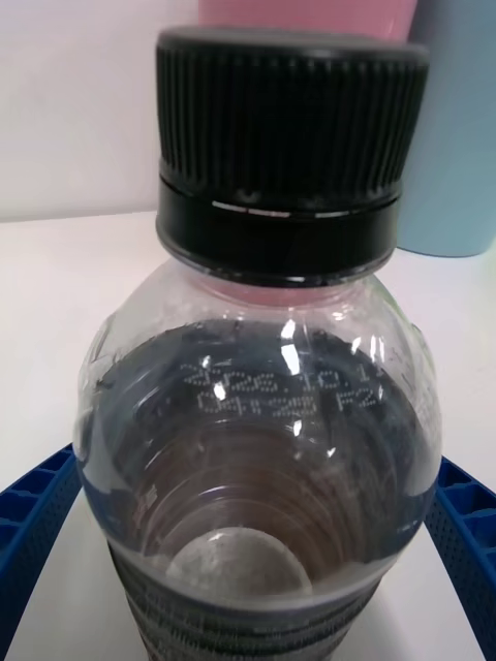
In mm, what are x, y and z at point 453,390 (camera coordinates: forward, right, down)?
(252, 129, 36)

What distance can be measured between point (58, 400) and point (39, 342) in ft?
0.192

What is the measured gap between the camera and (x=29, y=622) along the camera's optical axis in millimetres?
146

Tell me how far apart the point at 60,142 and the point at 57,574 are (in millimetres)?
378

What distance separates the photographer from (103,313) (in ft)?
0.982

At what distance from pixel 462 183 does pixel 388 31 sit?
0.153 meters

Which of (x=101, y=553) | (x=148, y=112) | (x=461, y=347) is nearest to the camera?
(x=101, y=553)

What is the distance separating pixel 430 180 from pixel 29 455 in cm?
37.6

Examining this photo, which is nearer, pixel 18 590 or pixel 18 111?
pixel 18 590

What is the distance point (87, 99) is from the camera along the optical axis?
0.375 metres

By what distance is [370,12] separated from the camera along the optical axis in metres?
0.245

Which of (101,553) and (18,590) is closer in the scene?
(18,590)

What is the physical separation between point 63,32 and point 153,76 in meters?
0.079

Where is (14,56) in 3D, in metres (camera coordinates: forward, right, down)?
(0.342, -0.197, -0.235)

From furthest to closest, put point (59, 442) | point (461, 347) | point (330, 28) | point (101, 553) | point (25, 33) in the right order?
point (25, 33), point (461, 347), point (330, 28), point (59, 442), point (101, 553)

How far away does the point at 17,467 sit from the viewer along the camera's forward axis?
19.5 centimetres

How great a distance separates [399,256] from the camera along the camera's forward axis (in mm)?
398

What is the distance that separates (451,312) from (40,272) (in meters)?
0.339

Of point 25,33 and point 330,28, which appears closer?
point 330,28

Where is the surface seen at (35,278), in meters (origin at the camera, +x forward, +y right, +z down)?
(0.331, -0.173, -0.045)

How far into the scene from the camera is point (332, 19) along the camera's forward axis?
242mm

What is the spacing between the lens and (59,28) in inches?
13.37

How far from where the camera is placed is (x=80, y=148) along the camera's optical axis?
398 mm
